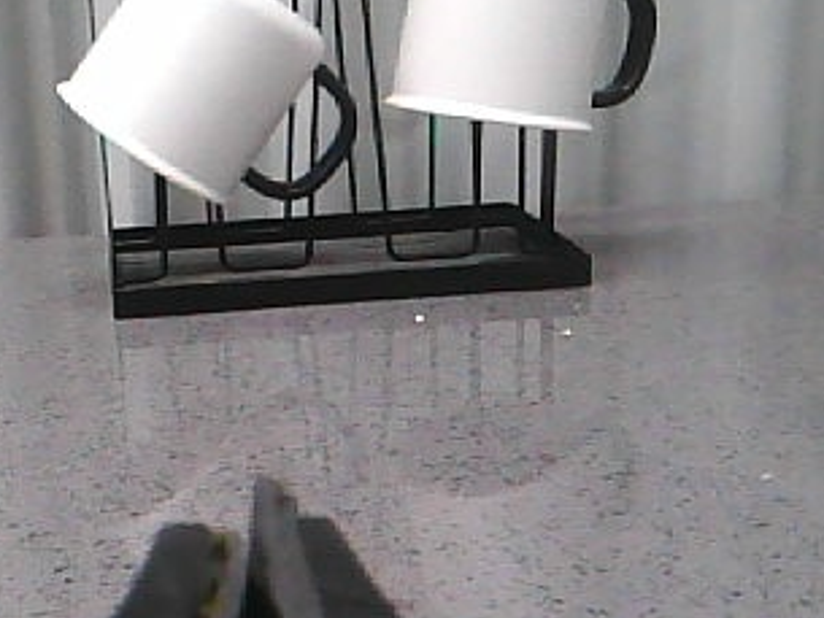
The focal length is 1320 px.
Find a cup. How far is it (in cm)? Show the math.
Location: (201, 63)
Edges: (162, 177), (284, 5)
Size in pixels = sqrt((284 - 162)^2 + (177 - 5)^2) = 211 px
Actual size ≈ 8.8 cm
Distance = focal length * actual size / size in pixels = 1320 * 8.8 / 211 = 55.1 cm
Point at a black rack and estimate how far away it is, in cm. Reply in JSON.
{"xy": [357, 252], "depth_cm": 71.2}
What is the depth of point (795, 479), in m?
0.413
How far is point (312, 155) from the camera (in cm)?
63.3
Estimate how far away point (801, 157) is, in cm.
80.4
